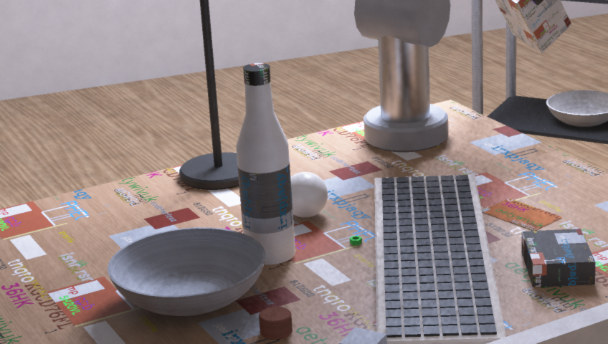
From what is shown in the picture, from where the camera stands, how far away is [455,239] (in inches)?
61.52

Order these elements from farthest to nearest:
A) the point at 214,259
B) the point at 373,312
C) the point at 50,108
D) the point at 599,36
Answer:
1. the point at 599,36
2. the point at 50,108
3. the point at 214,259
4. the point at 373,312

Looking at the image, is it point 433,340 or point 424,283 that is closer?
point 433,340

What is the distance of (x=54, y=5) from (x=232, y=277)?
3.17 m

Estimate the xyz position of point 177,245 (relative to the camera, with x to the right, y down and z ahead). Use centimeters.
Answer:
(-14.6, 8.5, 155.8)

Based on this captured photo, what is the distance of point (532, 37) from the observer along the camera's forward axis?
2159mm

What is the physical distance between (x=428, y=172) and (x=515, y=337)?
81.9cm

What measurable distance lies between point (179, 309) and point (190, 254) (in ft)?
0.48

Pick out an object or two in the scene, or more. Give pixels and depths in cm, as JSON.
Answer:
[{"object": "cylinder", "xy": [275, 322], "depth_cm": 139.4}, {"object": "bottle", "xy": [264, 170], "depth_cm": 152.3}]

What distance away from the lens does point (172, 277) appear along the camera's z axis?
1.54 m

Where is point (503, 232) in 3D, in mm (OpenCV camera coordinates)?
(238, 72, 1613)

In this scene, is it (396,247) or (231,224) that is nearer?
(396,247)

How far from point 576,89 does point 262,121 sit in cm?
299.9

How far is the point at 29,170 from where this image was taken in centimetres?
396.7

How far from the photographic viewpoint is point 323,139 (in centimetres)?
193.7

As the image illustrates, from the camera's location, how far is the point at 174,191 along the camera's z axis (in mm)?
1788

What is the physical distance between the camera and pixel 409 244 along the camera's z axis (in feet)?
5.12

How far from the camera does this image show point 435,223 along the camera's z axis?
63.25 inches
